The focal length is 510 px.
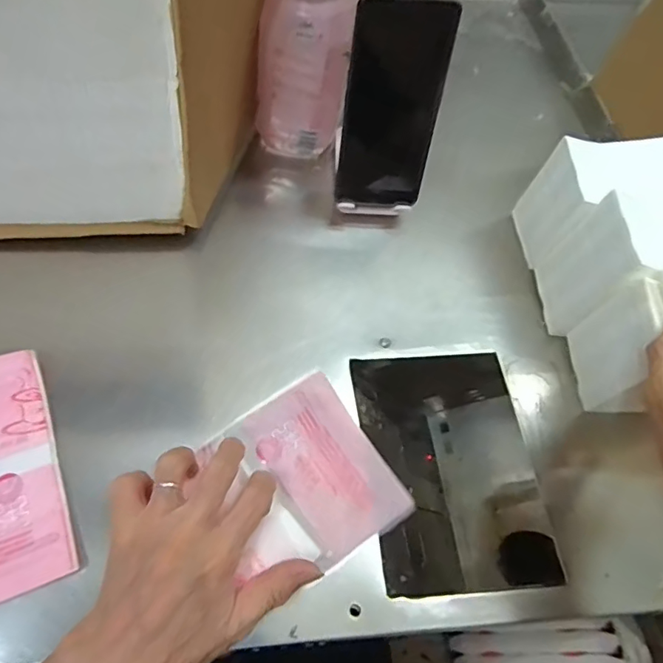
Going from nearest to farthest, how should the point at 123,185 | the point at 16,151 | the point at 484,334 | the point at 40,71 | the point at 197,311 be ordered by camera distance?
1. the point at 40,71
2. the point at 16,151
3. the point at 123,185
4. the point at 484,334
5. the point at 197,311

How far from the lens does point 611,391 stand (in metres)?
0.393

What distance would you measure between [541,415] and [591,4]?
2.049 ft

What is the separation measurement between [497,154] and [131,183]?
0.366m

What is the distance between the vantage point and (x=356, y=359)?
42.9 cm

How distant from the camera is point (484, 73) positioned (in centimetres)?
62.1

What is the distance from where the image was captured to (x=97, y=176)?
38.9 cm

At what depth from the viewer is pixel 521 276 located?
0.487m

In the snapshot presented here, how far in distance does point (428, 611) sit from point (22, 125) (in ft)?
1.396

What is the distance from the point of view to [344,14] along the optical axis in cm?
40.4

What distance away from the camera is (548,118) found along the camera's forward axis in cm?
59.8

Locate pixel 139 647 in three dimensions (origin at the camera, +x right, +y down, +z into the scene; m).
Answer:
(-0.103, 0.168, 0.261)

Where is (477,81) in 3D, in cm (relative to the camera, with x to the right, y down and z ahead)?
(16.3, -28.5, 60.9)

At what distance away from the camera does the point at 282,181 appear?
52.4 cm

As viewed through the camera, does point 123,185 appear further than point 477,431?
No

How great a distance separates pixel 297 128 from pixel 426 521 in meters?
0.384

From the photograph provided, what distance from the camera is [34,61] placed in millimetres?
305

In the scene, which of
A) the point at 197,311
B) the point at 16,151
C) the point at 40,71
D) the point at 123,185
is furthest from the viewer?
the point at 197,311

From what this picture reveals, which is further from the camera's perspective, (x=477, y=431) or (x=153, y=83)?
(x=477, y=431)

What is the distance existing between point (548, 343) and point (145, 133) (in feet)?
1.197

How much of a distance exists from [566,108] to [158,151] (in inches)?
18.64

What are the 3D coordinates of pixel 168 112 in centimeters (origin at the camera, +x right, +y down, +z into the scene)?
(-11.5, -15.3, 34.8)

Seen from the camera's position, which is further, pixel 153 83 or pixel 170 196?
pixel 170 196
